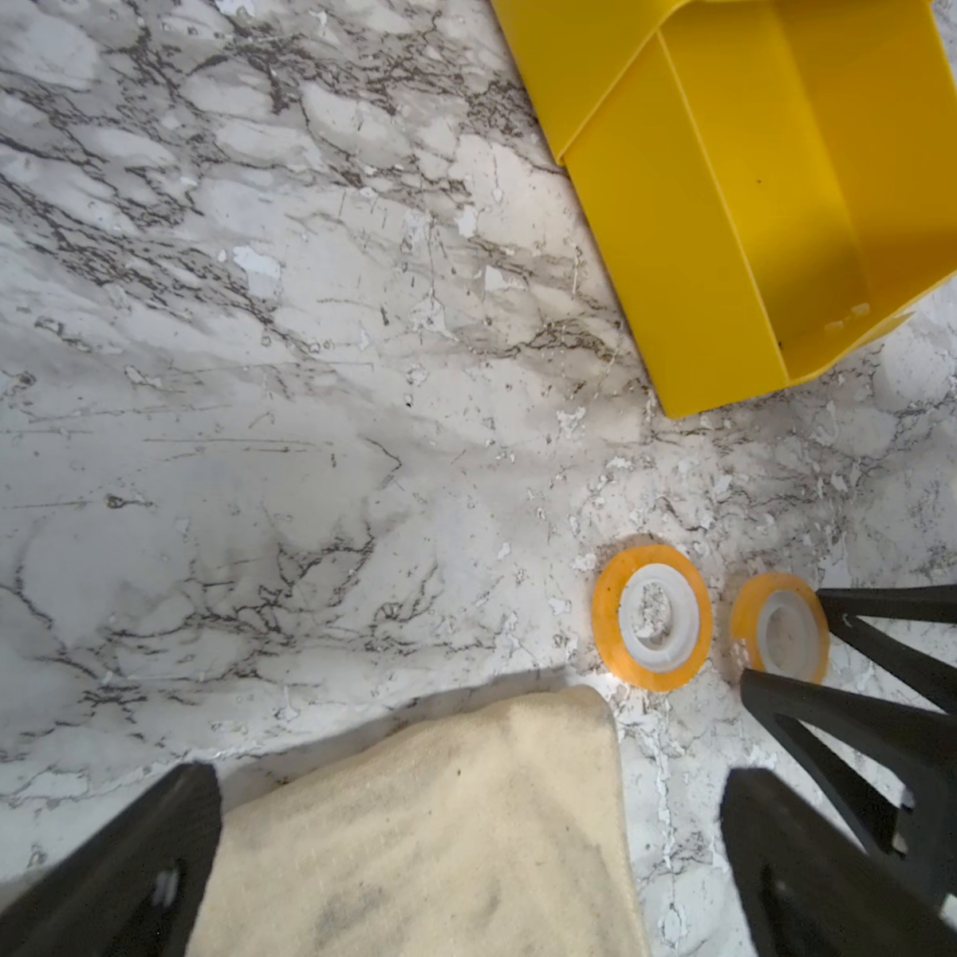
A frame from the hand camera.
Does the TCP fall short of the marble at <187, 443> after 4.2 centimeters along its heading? Yep.
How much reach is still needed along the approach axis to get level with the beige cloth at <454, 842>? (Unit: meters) ~0.044 meters.
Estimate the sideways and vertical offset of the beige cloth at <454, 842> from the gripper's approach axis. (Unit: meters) 0.005 meters to the left, then 0.085 meters down.
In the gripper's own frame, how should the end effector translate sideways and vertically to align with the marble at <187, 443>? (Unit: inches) 3.4 inches to the left, then 1.0 inches up.
